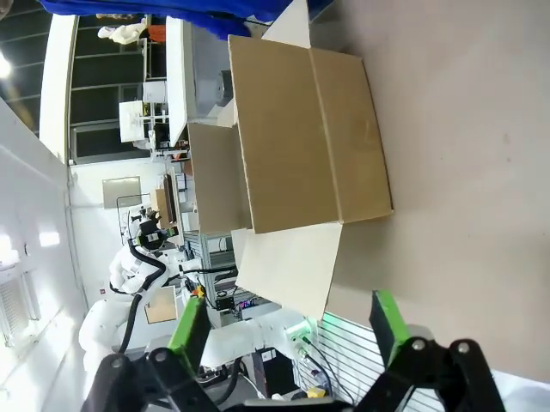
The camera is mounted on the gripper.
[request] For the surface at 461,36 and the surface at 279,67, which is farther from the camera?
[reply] surface at 279,67
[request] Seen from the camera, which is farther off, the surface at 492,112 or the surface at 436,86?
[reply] surface at 436,86
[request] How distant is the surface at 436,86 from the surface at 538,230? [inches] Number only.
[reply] 8.7
